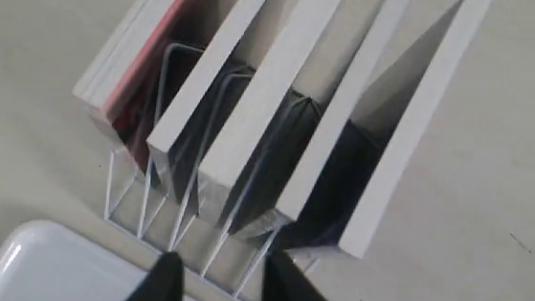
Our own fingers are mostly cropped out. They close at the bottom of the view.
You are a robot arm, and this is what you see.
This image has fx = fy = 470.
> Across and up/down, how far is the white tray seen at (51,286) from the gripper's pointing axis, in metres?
left: 0.143 metres and down: 0.164 metres
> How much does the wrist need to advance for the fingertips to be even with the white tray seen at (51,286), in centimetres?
23.4 centimetres
